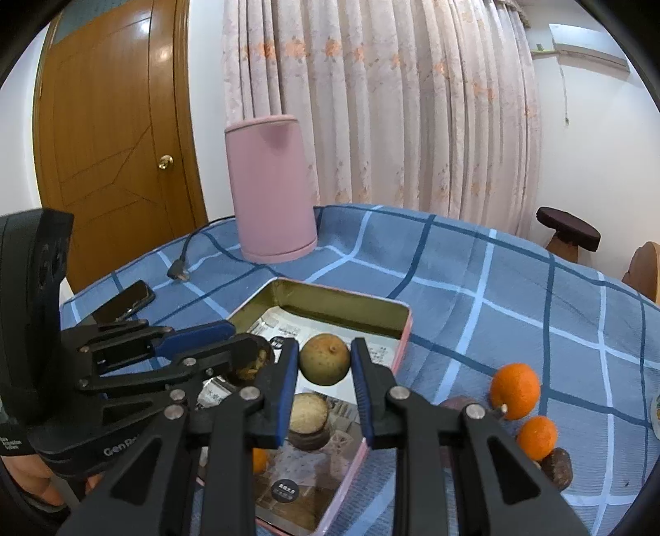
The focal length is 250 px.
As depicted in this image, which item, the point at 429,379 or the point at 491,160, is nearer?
the point at 429,379

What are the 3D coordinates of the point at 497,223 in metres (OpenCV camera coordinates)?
(1.401, -0.475, 1.629)

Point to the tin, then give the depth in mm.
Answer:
[330, 298], 254 mm

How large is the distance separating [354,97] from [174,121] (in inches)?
30.52

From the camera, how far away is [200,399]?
184 mm

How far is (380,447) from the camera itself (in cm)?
6.6

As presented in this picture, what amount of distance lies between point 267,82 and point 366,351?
40.68 inches

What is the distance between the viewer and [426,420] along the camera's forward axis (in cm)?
6.3

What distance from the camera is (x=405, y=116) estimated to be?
3.276 feet

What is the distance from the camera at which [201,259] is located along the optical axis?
0.413 metres

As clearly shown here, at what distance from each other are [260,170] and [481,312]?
0.345m

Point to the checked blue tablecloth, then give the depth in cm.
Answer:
(474, 264), 30.6 cm

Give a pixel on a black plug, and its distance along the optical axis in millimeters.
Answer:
[177, 273], 363 millimeters

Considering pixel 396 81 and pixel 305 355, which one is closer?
pixel 305 355

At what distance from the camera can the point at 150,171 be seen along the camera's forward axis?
78.9 cm

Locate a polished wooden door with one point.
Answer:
(111,136)

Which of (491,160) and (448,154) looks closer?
(448,154)

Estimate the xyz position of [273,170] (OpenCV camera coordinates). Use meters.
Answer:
(-0.069, -0.161, 0.332)

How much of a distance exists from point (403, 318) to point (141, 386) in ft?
0.673

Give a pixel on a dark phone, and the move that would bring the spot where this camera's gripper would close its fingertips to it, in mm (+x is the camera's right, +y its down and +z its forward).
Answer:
(127, 303), offset (-304, -4, 178)

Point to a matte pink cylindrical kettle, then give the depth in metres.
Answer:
[272,190], 0.346 metres

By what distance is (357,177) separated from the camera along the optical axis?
3.550 feet

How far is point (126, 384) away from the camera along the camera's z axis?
8.1 cm
